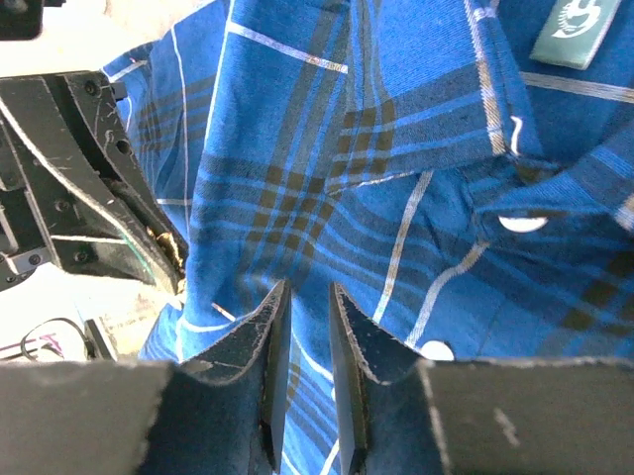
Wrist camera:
Query: What distance separates the spot at pixel x=474, y=288 from the camera, in meters? Leave out the unit.
Result: 0.129
Query: Estimate depth: the spot at pixel x=510, y=170. [meters] Leave out the unit.
Result: 0.106
Query: which of the spot at pixel x=174, y=299 and the spot at pixel x=394, y=149 does the camera see from farther away
Result: spot at pixel x=174, y=299
Query: Is the spot at pixel x=53, y=244 more remote from the camera than the spot at pixel x=523, y=266? Yes or no?
Result: yes
